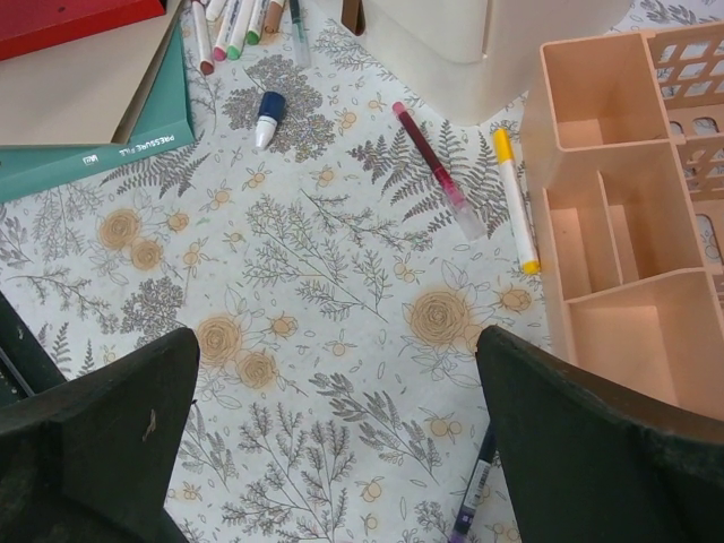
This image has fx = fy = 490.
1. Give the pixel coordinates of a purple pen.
(472, 498)
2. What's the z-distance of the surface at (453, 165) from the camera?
40.4 cm.
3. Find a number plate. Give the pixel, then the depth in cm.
No number plate in view.
